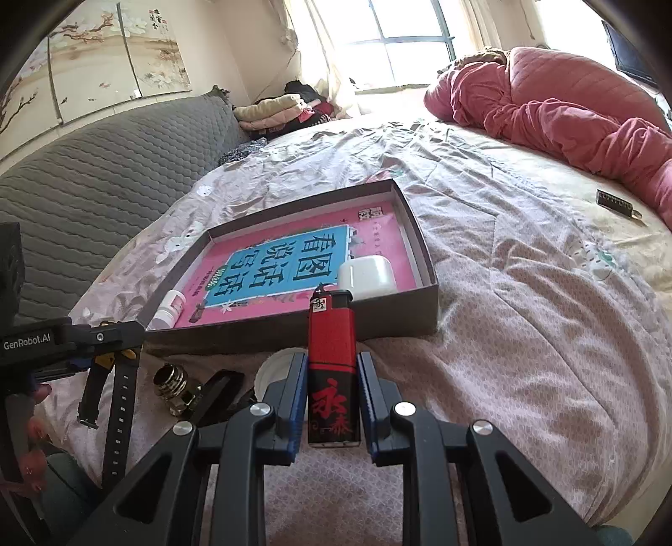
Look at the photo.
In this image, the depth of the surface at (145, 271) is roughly 406 mm.
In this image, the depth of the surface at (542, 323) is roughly 138 mm.
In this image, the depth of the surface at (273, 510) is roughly 101 mm.
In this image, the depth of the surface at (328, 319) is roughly 127 mm.
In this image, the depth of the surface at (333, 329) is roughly 124 mm.
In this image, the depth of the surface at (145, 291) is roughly 359 mm.
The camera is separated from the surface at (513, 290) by 168 mm.
